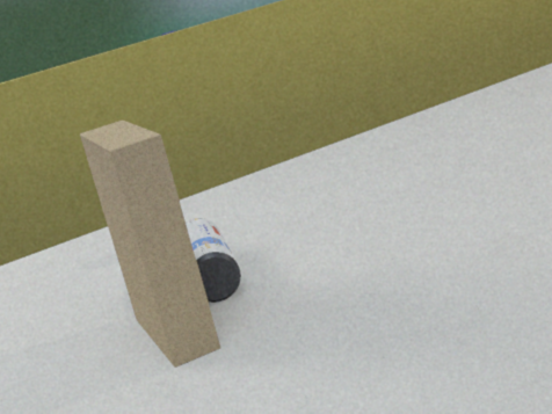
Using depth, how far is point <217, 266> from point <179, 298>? 11.4 cm.
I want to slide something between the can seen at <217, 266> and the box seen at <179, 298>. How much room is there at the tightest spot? 1.2 cm.
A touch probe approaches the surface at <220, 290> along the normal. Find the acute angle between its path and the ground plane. 1 deg.
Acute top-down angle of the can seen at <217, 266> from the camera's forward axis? 8 deg.
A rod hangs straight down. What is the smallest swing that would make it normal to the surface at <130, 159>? 90 deg.
